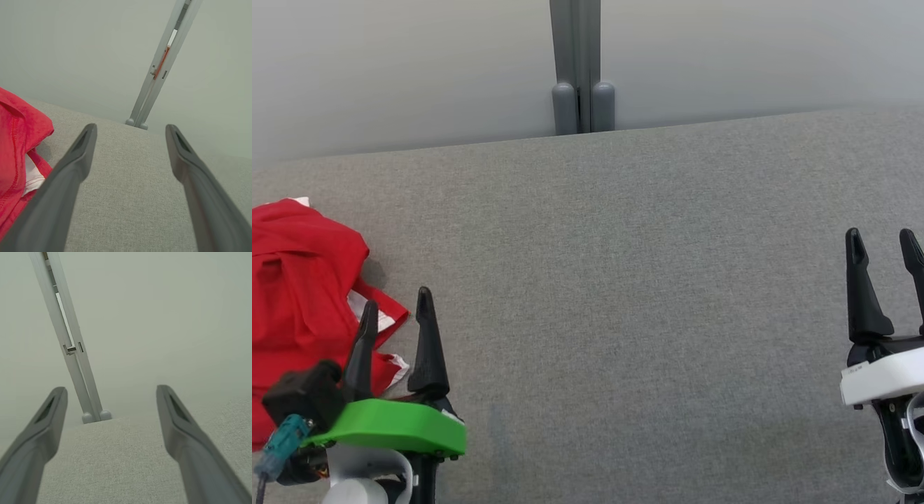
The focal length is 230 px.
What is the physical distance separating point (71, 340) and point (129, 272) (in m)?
0.274

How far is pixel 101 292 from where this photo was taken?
0.667 meters

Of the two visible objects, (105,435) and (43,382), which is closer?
(105,435)

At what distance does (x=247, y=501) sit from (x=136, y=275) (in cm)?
67.4

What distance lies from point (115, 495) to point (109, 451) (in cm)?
9.4

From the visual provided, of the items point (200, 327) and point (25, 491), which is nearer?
point (25, 491)

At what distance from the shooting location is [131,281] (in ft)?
2.157

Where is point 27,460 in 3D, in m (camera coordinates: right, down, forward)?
(-0.032, 0.027, 0.071)

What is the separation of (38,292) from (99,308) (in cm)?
19.4

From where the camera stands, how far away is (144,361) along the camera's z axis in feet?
2.452

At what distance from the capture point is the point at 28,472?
6.8 cm

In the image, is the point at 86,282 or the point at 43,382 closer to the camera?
the point at 86,282

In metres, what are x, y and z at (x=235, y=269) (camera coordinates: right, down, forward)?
(0.305, -0.305, 0.651)

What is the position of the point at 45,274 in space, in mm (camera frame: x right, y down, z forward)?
(-243, -312, 651)

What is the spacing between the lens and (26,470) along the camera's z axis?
0.068 metres

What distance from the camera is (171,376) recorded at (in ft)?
2.520

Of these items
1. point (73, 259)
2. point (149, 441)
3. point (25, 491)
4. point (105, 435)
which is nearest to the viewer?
point (25, 491)

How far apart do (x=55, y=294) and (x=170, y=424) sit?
0.690 metres

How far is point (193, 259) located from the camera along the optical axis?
640 mm

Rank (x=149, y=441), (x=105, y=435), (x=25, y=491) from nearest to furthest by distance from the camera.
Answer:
1. (x=25, y=491)
2. (x=149, y=441)
3. (x=105, y=435)

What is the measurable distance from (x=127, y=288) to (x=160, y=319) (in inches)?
5.32

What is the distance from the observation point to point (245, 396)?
49.3 centimetres

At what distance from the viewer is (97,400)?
0.801 metres
